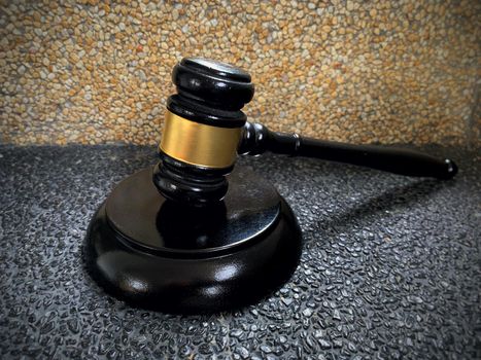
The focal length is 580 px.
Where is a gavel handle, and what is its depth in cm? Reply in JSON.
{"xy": [345, 153], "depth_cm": 37.3}
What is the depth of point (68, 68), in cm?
41.9
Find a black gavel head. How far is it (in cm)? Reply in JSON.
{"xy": [202, 131], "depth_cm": 29.2}
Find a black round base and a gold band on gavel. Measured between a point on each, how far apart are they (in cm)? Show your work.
Black round base: at (192, 245), depth ≈ 29.3 cm
Gold band on gavel: at (199, 142), depth ≈ 29.4 cm
Gap across the image ≈ 5.3 cm
Depth gap = 29.4 - 29.3 = 0.1 cm
Distance = √(gap across the image² + depth gap²) = √(5.3² + 0.1²) = 5.3 cm
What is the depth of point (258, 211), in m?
0.33
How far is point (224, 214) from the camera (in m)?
0.32
